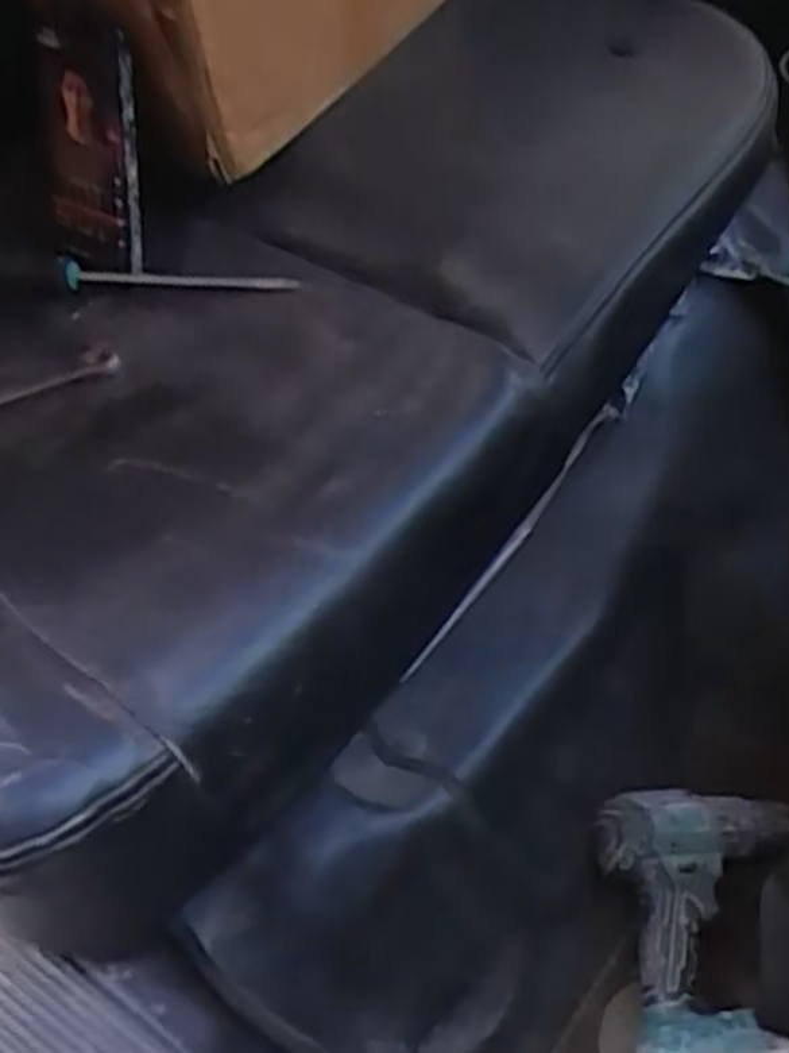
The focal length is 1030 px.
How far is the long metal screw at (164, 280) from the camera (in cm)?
68.9
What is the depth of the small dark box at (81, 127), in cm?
66.8
